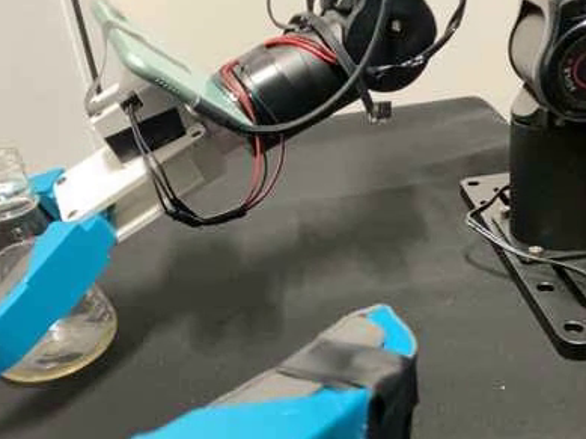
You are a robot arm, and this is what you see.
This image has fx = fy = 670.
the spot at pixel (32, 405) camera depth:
14.9 in.
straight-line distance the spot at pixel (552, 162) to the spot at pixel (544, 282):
2.9 in.
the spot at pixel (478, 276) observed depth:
17.3 in.
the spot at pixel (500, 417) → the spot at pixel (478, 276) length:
5.5 in.
